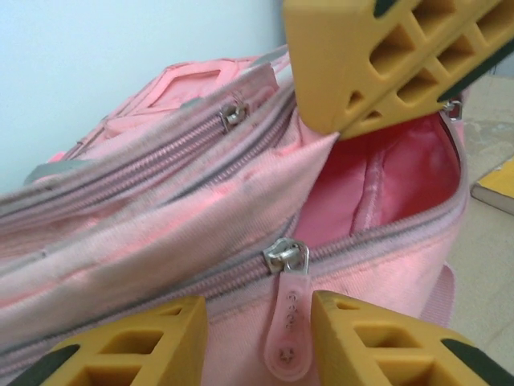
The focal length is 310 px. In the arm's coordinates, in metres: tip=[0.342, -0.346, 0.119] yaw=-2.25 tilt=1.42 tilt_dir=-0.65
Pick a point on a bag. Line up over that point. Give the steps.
Bag: at (236, 207)
Going straight down, the gripper lands at: (256, 305)
Offset right in the picture: about -0.001 m
Offset up in the picture: about 0.011 m
Picture right, in the arm's axes = (cos(yaw), sin(yaw)) = (cos(-2.25), sin(-2.25)) = (-0.628, -0.778)
Picture up, in the arm's axes = (-sin(yaw), cos(yaw)) = (0.778, -0.628)
Move = offset right * picture right + offset up * picture up = -0.001 * (-0.628, -0.778) + 0.011 * (0.778, -0.628) = (0.009, -0.006) m
Goal = tip + move = (0.342, -0.346) + (0.009, -0.006) = (0.351, -0.352) m
Length of the move = sqrt(0.009^2 + (-0.006)^2) = 0.011 m
Lined up to begin with (within 0.02 m)? 0.011 < 0.02, so yes
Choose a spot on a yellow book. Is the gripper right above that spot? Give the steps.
Yellow book: at (493, 189)
Going straight down, the gripper lands at: (256, 305)
Offset right in the picture: about 0.173 m
Offset up in the picture: about 0.142 m
Picture right, in the arm's axes = (cos(yaw), sin(yaw)) = (cos(-2.25), sin(-2.25)) = (-0.628, -0.778)
Picture up, in the arm's axes = (-sin(yaw), cos(yaw)) = (0.778, -0.628)
Move = offset right * picture right + offset up * picture up = 0.173 * (-0.628, -0.778) + 0.142 * (0.778, -0.628) = (0.002, -0.224) m
Goal = tip + move = (0.342, -0.346) + (0.002, -0.224) = (0.344, -0.570) m
Length of the move = sqrt(0.002^2 + (-0.224)^2) = 0.224 m
Lined up (within 0.02 m)? 0.224 >= 0.02, so no
